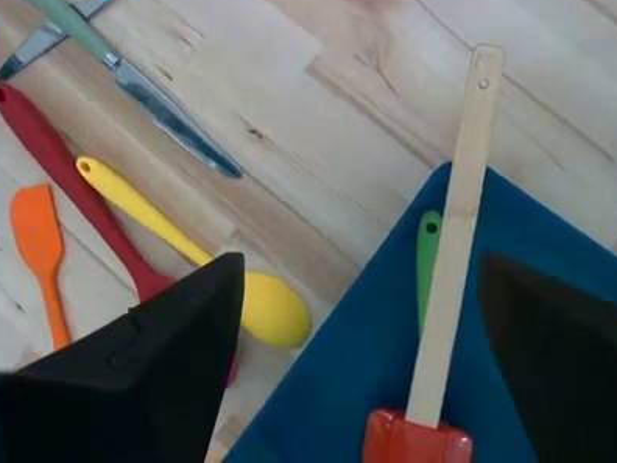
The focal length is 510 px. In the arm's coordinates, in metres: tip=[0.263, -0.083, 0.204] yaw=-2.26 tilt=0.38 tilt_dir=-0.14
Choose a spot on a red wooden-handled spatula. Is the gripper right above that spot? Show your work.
Red wooden-handled spatula: pixel (455, 262)
Going straight down, the gripper lands at: (402, 202)
Offset right in the image: about 0.030 m
Offset up in the image: about -0.027 m
Image right, in the arm's axes = (cos(yaw), sin(yaw)) = (cos(-2.26), sin(-2.26)) = (-0.636, -0.772)
Image up, in the arm's axes = (-sin(yaw), cos(yaw)) = (0.772, -0.636)
Move = offset right * image right + offset up * image up = 0.030 * (-0.636, -0.772) + (-0.027) * (0.772, -0.636) = (-0.040, -0.006) m
Goal = tip + move = (0.263, -0.083) + (-0.040, -0.006) = (0.223, -0.089) m
Length of the move = sqrt((-0.040)^2 + (-0.006)^2) = 0.040 m
Lined up (within 0.02 m)? 0.040 >= 0.02, so no
